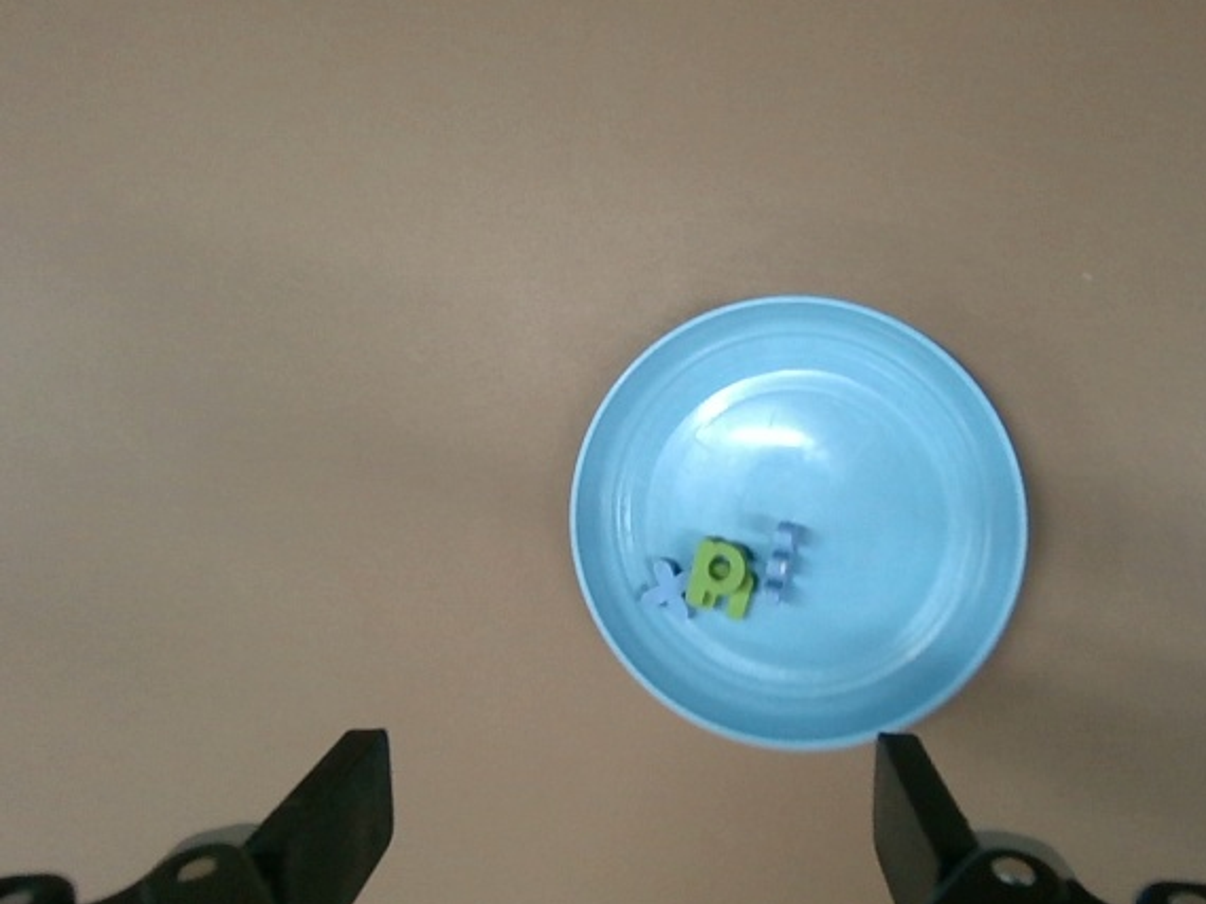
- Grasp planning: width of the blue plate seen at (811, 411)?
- 0.199 metres wide.
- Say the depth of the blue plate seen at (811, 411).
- 0.370 metres or so.
